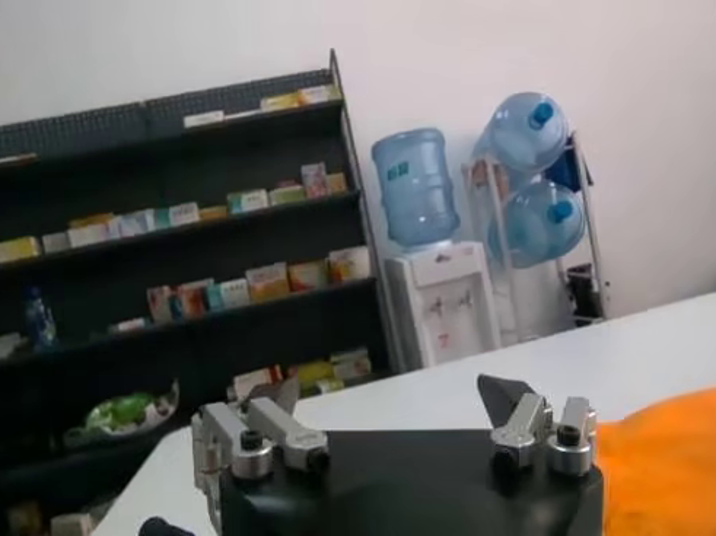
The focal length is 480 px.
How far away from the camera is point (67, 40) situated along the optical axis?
1758 mm

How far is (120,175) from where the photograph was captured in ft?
5.912

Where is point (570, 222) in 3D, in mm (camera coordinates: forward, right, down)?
(1560, 698, -150)

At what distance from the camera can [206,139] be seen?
1.695 m

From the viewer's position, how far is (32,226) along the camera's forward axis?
178.6 cm

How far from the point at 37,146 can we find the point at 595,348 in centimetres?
192.9

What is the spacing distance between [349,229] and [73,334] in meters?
1.121

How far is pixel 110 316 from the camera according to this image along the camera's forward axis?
184.6 cm

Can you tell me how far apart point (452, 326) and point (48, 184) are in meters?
1.549

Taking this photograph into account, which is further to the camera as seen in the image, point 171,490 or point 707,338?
point 707,338

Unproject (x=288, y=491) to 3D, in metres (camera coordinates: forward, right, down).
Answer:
(0.145, -0.021, 0.068)

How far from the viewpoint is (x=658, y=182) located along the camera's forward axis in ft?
6.813

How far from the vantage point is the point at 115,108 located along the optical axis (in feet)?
5.812

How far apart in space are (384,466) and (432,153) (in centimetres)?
157.4

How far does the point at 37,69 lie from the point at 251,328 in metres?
1.212

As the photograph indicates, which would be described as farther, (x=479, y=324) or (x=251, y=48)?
(x=251, y=48)

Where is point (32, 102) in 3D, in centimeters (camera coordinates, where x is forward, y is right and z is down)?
(175.9, -117.5, -59.8)

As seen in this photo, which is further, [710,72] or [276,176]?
[710,72]

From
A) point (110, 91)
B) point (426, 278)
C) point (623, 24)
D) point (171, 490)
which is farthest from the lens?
point (623, 24)

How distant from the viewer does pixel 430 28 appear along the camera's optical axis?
6.281ft

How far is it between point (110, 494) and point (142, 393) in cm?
43.2

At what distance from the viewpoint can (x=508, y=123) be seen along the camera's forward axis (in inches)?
63.04

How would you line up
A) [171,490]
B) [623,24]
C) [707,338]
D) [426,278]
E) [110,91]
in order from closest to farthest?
[171,490] → [707,338] → [426,278] → [110,91] → [623,24]
